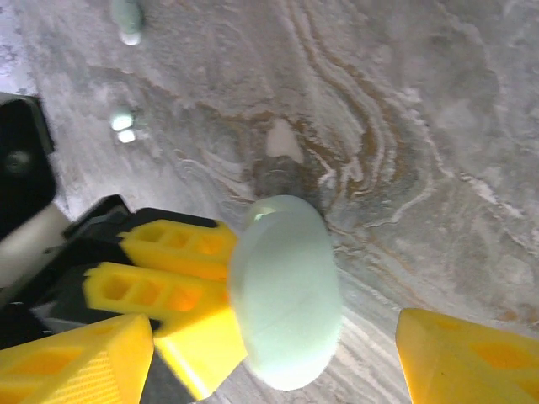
Operator: In this image, how far are the gripper's fingertips from the case (centimeters)?
Robot: 1.4 centimeters
Operator: how far is the hand from the earbuds at the finger tips
In centimeters, please.
Robot: 21.5 centimeters
